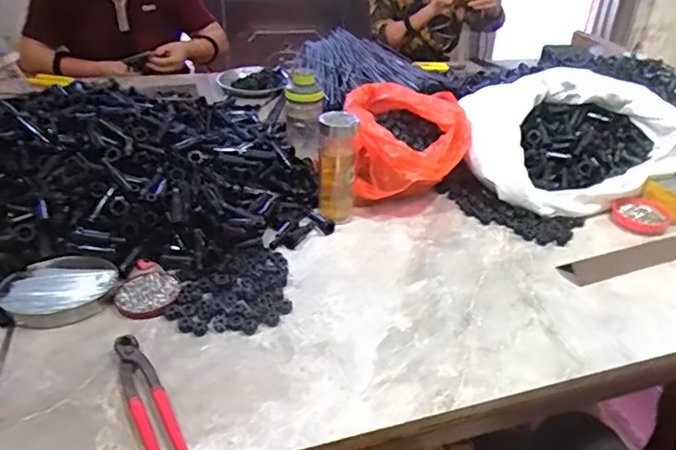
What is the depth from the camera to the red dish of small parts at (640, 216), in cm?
94.5
